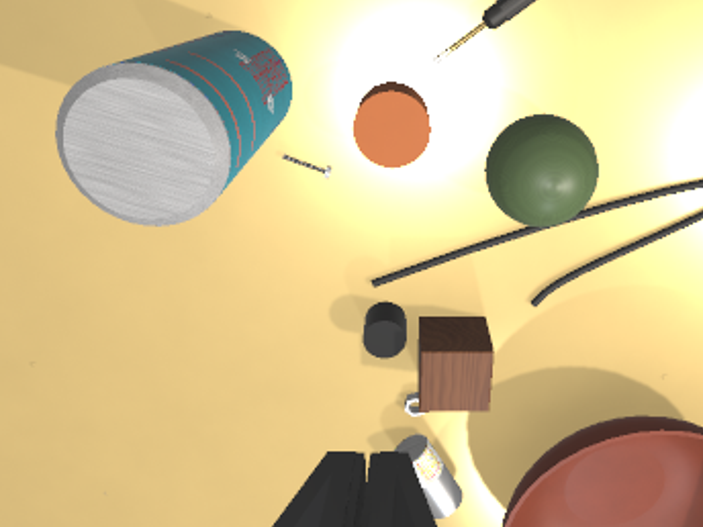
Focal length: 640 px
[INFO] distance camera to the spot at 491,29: 30.8 cm
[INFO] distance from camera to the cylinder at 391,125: 30.4 cm
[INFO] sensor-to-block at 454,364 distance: 34.5 cm
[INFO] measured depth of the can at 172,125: 20.6 cm
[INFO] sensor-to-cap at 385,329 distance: 35.8 cm
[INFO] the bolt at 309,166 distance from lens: 34.1 cm
